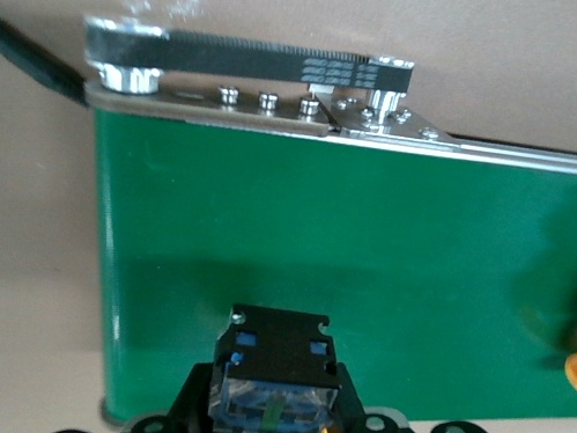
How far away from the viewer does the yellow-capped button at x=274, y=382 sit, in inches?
4.8in.
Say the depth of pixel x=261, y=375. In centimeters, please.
12.4cm.
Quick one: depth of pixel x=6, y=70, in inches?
7.8in.
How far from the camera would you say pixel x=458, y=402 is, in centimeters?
23.6cm.
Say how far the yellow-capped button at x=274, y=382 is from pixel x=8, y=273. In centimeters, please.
19.2cm.
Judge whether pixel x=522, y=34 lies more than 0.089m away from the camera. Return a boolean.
True
